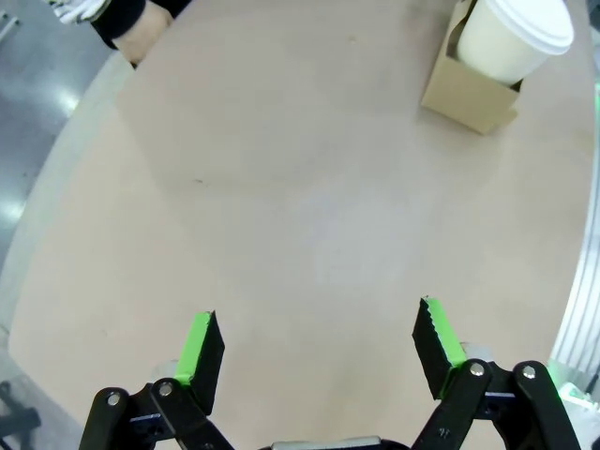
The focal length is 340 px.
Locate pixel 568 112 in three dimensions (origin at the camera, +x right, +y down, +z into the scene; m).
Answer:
(0.366, -0.161, 0.339)

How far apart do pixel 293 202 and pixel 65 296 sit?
0.296 metres

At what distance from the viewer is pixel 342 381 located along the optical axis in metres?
0.302

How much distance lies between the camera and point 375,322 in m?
0.310

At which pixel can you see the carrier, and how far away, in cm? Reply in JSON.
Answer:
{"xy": [464, 94], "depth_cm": 29.4}

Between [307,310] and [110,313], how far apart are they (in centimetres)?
21.8

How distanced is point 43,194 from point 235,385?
1.679 meters

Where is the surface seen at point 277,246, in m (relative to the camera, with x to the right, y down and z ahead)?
(-0.021, 0.016, 0.330)

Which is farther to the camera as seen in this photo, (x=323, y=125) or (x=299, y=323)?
(x=323, y=125)

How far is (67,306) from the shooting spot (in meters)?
0.333

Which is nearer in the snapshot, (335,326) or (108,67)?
(335,326)

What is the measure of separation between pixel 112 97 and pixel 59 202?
138.5 cm

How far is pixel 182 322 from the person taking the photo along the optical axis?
0.322 m

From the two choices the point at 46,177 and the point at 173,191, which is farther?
the point at 46,177

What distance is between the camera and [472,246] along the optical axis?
1.041 ft

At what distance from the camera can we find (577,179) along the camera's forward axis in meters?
0.322

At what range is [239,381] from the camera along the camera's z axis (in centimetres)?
30.7

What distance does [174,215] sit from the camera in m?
0.343
